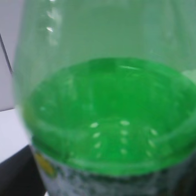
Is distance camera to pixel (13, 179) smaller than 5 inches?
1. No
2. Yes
2. Yes
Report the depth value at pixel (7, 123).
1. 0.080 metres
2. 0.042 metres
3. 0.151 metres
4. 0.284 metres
4. 0.284 metres
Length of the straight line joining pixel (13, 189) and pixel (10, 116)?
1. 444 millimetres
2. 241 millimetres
2. 241 millimetres
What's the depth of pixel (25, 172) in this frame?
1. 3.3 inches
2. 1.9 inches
1. 3.3 inches
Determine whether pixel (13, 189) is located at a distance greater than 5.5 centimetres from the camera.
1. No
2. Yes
2. Yes
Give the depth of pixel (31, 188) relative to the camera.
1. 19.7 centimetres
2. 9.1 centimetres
2. 9.1 centimetres
